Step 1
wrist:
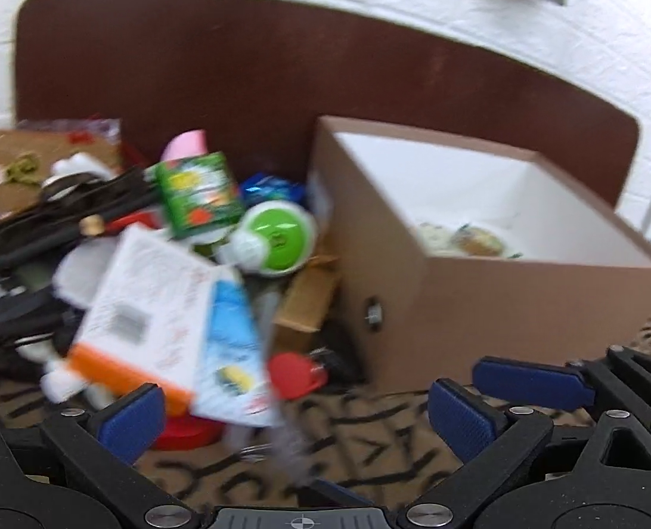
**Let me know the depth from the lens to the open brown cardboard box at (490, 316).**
28.3 cm.

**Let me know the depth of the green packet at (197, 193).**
33.9 cm.

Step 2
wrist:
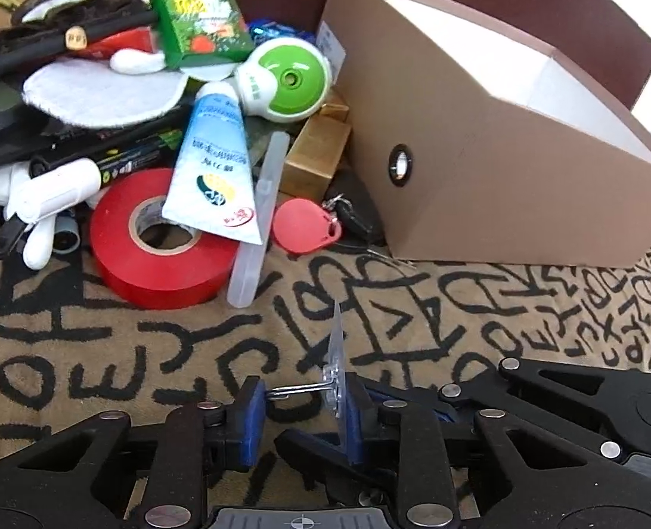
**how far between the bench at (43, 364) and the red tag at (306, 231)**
15.2 cm.

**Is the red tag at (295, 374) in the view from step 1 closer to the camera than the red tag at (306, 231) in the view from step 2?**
No.

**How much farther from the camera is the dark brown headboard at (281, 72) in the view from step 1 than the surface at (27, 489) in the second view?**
37.1 cm.

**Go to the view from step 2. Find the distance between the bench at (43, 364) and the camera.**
15.3 cm.

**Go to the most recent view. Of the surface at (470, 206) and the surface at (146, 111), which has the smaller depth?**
The surface at (146, 111).

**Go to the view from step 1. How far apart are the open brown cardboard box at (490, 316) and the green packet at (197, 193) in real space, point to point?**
23.7 cm.

